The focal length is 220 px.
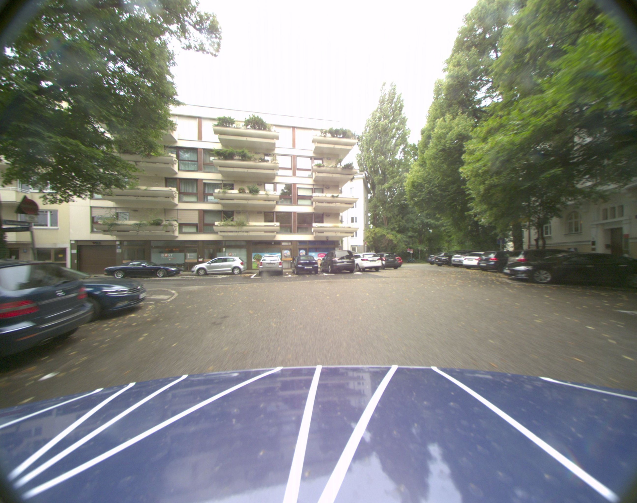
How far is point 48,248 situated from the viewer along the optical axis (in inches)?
698

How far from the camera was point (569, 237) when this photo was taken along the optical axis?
2178 centimetres

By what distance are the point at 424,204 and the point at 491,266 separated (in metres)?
8.86

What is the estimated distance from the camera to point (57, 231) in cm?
1780

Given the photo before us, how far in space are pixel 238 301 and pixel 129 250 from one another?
733 inches

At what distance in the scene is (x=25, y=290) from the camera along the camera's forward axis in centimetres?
397

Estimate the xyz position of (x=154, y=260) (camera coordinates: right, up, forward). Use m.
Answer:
(-14.24, -0.60, 19.25)

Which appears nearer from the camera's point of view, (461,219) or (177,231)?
(177,231)

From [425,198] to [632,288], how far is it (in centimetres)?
1350

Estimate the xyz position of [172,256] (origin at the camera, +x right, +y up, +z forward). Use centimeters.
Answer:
(-1279, -19, 1946)

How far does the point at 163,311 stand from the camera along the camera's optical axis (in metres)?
6.71

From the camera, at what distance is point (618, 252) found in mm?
17876

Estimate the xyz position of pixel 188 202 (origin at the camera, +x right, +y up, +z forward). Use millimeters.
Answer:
(-11910, 4688, 20352)

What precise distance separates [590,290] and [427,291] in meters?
6.63

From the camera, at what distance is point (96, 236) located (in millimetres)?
18295

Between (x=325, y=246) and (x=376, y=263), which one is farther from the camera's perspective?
(x=325, y=246)

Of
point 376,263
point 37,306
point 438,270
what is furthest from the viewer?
point 438,270

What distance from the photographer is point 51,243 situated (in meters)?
17.6

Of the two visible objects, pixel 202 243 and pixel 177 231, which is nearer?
pixel 177 231

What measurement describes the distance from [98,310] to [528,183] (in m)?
14.0

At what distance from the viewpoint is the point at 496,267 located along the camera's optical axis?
14.6m

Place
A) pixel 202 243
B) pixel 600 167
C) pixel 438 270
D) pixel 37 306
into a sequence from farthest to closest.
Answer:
pixel 202 243 > pixel 438 270 > pixel 600 167 > pixel 37 306

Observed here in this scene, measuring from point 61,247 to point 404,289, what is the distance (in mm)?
25691
